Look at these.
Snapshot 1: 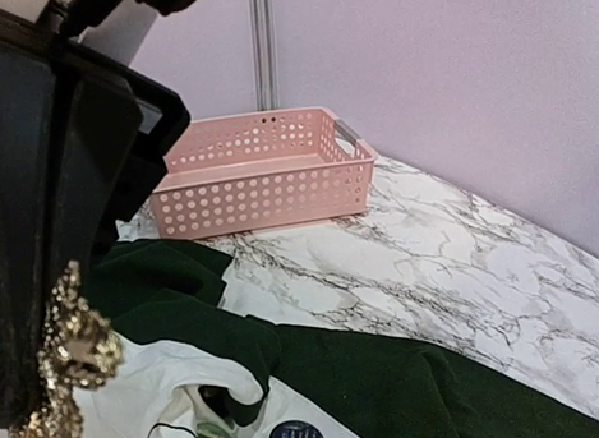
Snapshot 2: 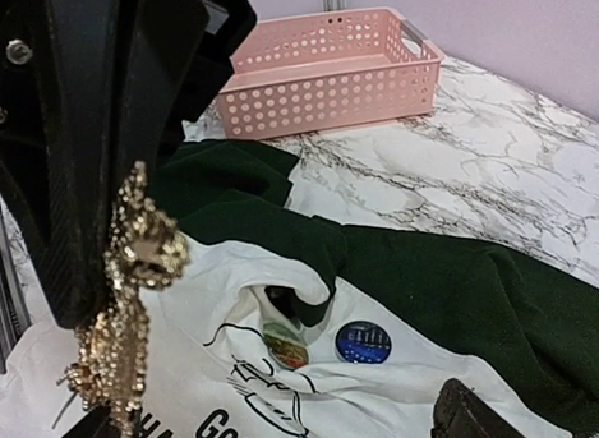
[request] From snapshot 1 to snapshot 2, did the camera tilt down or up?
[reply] Down.
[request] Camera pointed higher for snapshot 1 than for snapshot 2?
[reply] Yes.
